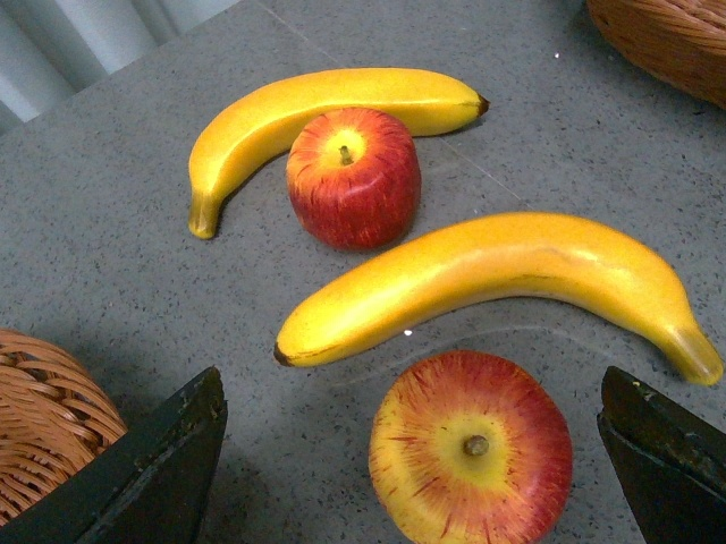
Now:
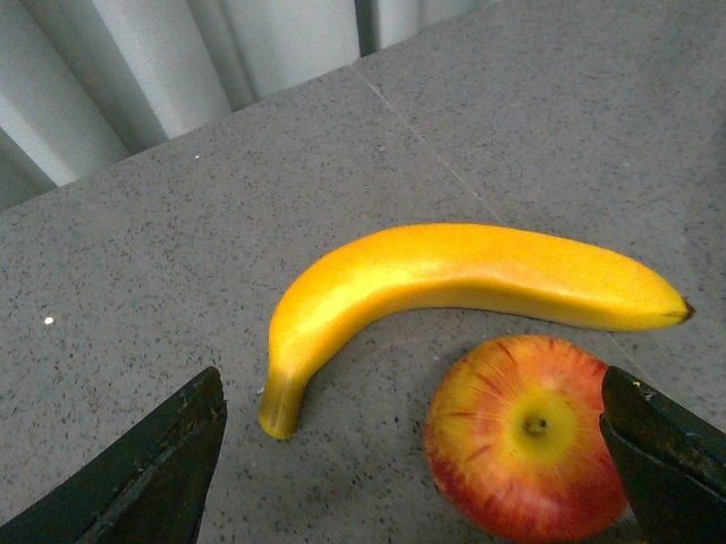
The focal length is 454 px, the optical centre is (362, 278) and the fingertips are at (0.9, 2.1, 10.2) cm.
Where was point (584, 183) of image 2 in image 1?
[429, 46]
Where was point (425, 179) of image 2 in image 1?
[309, 65]
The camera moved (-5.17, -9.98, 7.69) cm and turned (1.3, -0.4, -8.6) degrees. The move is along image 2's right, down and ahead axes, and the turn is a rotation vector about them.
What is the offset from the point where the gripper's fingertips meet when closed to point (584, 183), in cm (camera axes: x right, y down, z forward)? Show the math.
In image 1: (429, 46)
Lens distortion: small
Corrected for the turn = (429, 46) rotated by (-1.3, 0.4, 8.6) degrees = (464, 71)
Disparity in x = 464 - 584 = -120 px
Pixels from centre = 464 - 362 = 102 px
Depth = (focal length * move right - pixels from centre * move ahead) / disparity = (454 * (-5.17) - 102 * 7.69) / (-120) = (-2347.18 - 784.38) / (-120) = -3131.56 / (-120) = 26.1 cm
Right of the camera = (x - centre x) * depth / focal length = (584 - 362) * 26.1 / 454 = 12.8 cm
Down from the camera = (y - centre y) * depth / focal length = (183 - 278) * 26.1 / 454 = -5.5 cm
Offset = (right, down, depth) - fingertips = (12.8, -5.5, 26.1) - (0.9, 2.1, 10.2) = (11.9, -7.6, 15.9) cm
Is that point where the fingertips would close? no
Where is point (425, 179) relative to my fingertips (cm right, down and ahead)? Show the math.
In image 1: (309, 65)
Lens distortion: small
Corrected for the turn = (309, 65) rotated by (-1.3, 0.4, 8.6) degrees = (344, 72)
Disparity in y = 72 - 179 = -107 px
Pixels from centre = 72 - 278 = -206 px
Depth = (focal length * move down - pixels from centre * move ahead) / disparity = (454 * (-9.98) - (-206) * 7.69) / (-107) = (-4530.92 - (-1584.14)) / (-107) = -2946.78 / (-107) = 27.5 cm
Right of the camera = (x - centre x) * depth / focal length = (425 - 362) * 27.5 / 454 = 3.8 cm
Down from the camera = (y - centre y) * depth / focal length = (179 - 278) * 27.5 / 454 = -6.0 cm
Offset = (right, down, depth) - fingertips = (3.8, -6.0, 27.5) - (0.9, 2.1, 10.2) = (2.9, -8.1, 17.3) cm
Is that point where the fingertips would close? no
